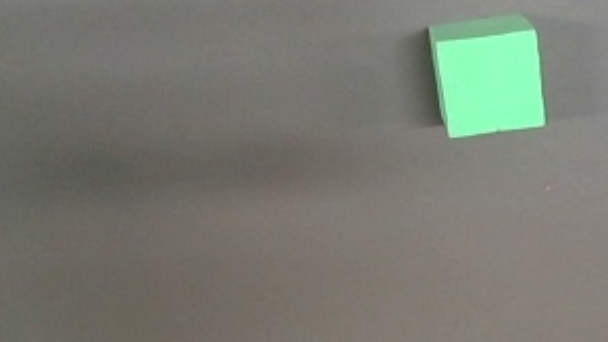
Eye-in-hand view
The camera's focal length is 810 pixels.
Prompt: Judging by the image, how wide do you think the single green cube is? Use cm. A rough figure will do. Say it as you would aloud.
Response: Six centimetres

